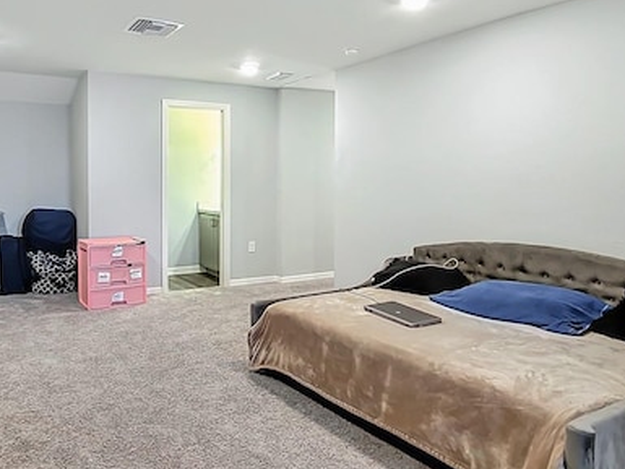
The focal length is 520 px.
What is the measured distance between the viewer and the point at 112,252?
199 inches

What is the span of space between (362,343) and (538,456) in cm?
98

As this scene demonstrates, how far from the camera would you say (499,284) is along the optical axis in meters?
3.54

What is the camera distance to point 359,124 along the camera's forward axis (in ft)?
16.7

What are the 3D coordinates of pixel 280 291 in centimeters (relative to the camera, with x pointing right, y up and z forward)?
(-40, -63, 614)

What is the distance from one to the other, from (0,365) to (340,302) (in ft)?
7.78

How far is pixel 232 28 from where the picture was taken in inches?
148

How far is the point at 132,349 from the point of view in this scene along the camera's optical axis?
3.92m

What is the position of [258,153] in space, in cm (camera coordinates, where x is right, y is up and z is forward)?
(-68, 102, 635)

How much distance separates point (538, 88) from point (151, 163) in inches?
150

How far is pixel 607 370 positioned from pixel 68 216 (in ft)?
17.1

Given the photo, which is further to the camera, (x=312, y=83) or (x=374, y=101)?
(x=312, y=83)

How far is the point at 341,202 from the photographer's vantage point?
538 cm

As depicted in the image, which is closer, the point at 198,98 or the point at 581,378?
the point at 581,378

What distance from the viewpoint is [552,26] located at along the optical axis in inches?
140

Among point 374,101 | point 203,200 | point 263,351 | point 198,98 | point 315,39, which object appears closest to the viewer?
point 263,351

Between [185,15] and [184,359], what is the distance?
2.45 m

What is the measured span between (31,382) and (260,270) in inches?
141

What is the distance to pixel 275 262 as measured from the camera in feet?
22.0

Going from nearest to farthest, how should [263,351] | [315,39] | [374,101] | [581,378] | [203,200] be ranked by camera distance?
1. [581,378]
2. [263,351]
3. [315,39]
4. [374,101]
5. [203,200]

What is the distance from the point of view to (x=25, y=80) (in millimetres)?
5392

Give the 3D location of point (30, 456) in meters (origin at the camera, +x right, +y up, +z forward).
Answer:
(-1.32, -1.03, 2.39)

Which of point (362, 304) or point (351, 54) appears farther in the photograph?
point (351, 54)
